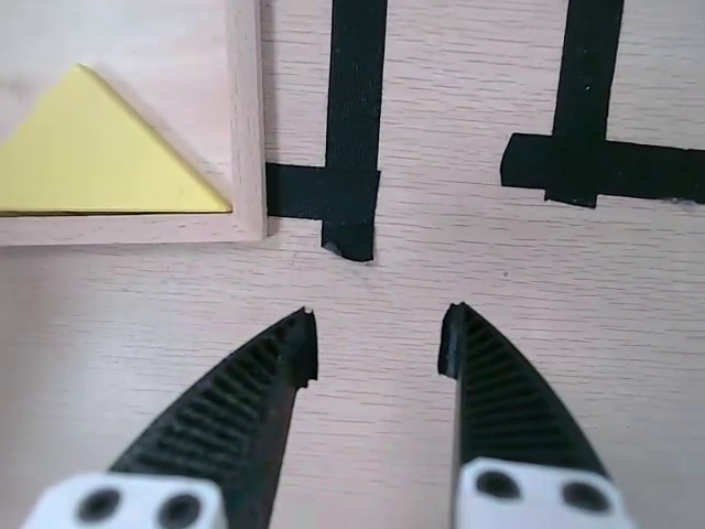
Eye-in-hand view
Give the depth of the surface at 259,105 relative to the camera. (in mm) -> 170
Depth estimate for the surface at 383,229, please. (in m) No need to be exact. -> 0.18
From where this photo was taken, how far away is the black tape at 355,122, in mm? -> 175
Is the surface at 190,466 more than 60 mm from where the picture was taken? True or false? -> true
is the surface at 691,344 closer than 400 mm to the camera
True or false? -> true
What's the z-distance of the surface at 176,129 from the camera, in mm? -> 175
